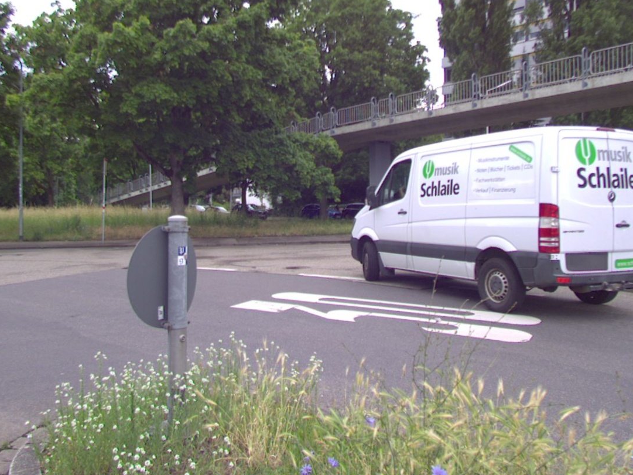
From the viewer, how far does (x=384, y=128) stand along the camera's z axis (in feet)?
92.0

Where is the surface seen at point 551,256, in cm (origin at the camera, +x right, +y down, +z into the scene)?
(272, 21, 694)

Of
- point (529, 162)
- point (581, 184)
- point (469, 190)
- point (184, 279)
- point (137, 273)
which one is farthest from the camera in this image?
point (137, 273)

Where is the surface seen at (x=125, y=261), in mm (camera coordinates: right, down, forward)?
(-4905, 602, 14778)

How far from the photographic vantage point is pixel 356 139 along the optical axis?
99.4ft

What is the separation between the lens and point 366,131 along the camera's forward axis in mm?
28419

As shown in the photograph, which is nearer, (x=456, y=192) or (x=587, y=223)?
(x=587, y=223)

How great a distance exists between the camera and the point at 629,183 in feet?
23.0

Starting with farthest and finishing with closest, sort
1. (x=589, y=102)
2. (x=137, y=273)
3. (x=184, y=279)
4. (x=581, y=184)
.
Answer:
1. (x=589, y=102)
2. (x=137, y=273)
3. (x=184, y=279)
4. (x=581, y=184)

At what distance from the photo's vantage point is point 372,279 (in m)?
10.2

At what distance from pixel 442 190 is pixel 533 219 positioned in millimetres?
1718

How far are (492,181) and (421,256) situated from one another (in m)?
1.74

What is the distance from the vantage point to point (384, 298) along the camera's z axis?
8.96m

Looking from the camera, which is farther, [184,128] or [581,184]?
[184,128]

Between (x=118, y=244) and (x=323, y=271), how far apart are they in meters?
13.1

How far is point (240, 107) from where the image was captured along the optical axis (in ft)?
70.5

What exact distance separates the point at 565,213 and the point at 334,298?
3.50 m

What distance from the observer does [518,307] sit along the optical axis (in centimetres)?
749

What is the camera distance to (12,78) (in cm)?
2409

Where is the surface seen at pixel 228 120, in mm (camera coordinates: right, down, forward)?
(-3728, -4805, 24310)

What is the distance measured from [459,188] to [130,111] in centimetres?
1389

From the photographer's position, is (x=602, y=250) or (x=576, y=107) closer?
(x=602, y=250)

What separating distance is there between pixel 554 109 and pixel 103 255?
57.1 ft
